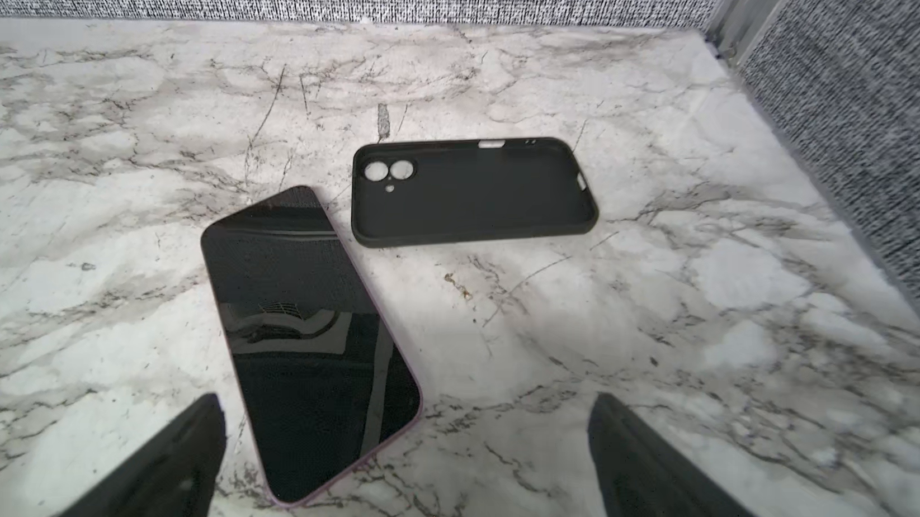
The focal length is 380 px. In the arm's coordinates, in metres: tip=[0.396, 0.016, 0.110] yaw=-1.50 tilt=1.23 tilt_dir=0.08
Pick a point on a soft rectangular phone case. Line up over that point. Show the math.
Soft rectangular phone case: pixel (472, 193)
Going straight down, the gripper lands at: (406, 480)
Offset right in the picture ≈ 0.042 m
Offset up in the picture ≈ 0.139 m
Picture right, in the arm's axes = (cos(yaw), sin(yaw)) = (cos(-1.50), sin(-1.50)) = (0.071, -0.997)
Picture up, in the arm's axes = (-sin(yaw), cos(yaw)) = (0.997, 0.071)
Move = offset right · picture right + offset up · picture up = 0.042 · (0.071, -0.997) + 0.139 · (0.997, 0.071) = (0.142, -0.032) m
Goal = tip + move = (0.396, 0.016) + (0.142, -0.032) = (0.538, -0.016) m
Length of the move = √(0.142² + (-0.032)²) = 0.146 m
Lined up to begin with (within 0.02 m)? 0.146 ≥ 0.02, so no
